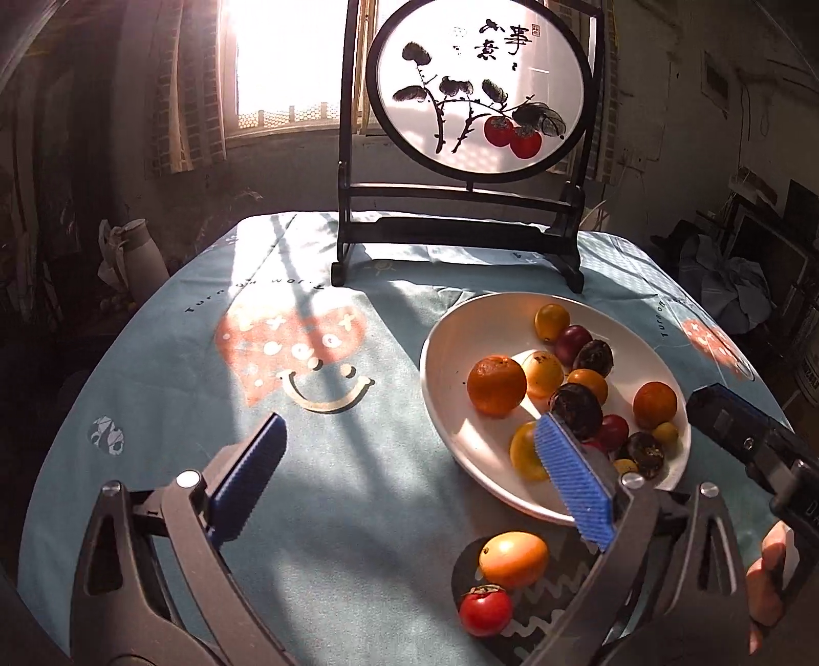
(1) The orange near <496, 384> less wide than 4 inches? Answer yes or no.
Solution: yes
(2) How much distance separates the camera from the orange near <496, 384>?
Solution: The camera is 8.6 inches from the orange near <496, 384>.
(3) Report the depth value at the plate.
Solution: Roughly 12.4 inches from the viewpoint.
